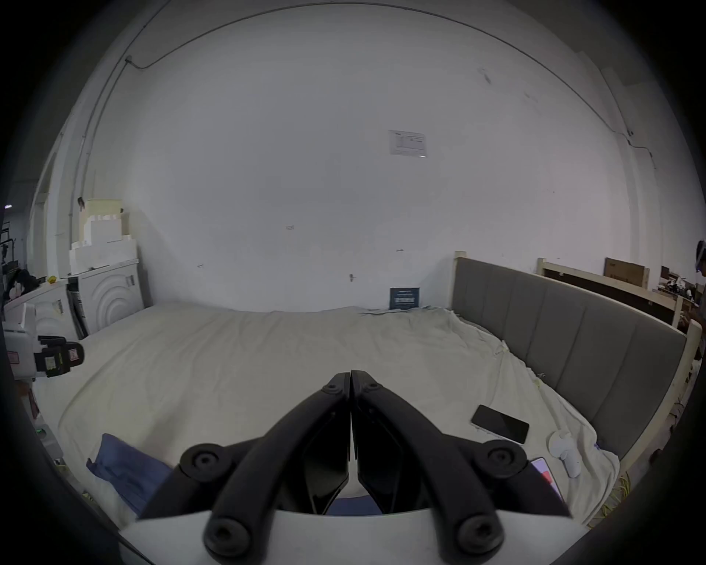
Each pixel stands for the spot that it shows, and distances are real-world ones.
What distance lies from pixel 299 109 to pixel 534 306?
1.475 m

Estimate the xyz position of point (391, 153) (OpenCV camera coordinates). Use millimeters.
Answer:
(213, -730, 1019)

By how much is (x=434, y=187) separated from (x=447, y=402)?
1082mm

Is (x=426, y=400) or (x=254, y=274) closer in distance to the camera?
(x=426, y=400)

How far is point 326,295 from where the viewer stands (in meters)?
1.178

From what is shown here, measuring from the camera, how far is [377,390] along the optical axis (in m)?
0.082

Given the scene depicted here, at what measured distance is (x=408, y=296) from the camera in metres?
1.197

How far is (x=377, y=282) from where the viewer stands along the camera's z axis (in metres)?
1.175

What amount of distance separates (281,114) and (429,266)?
4.194 feet

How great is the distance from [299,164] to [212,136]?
0.690 metres

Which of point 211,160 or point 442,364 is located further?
point 211,160

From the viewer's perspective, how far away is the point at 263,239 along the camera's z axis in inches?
43.28

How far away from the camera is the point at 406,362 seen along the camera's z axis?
627 millimetres

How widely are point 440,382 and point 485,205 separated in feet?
3.683

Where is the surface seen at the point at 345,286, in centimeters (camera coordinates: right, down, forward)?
(-4.7, 2.1, 117.3)

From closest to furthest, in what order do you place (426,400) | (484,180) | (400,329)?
(426,400)
(400,329)
(484,180)

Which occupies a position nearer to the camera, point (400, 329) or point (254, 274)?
point (400, 329)

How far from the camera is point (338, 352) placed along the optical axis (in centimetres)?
70.6

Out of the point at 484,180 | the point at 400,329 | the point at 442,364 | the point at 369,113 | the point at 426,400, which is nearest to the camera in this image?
the point at 426,400

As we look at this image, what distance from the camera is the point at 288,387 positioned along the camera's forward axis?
51.1 centimetres

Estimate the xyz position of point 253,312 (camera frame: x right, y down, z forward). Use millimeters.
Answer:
(-564, 166, 1086)

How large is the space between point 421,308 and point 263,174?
1186 mm

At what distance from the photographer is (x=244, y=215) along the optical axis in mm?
1063
